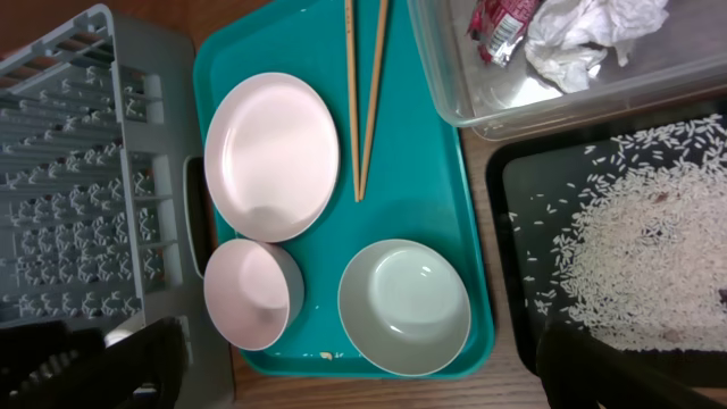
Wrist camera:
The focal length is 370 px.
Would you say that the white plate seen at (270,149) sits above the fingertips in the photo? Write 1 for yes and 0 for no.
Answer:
1
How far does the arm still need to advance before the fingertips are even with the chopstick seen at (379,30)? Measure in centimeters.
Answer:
32.2 centimeters
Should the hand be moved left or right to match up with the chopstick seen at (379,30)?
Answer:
right
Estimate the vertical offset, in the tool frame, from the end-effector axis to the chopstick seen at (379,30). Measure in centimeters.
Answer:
7.6 centimeters up
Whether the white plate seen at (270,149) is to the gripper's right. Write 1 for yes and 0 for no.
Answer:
0
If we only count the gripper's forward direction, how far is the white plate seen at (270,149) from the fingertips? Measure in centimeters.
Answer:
34.1 centimeters
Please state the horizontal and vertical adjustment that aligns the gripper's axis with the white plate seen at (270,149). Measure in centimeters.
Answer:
10.6 centimeters to the left / 5.0 centimeters down
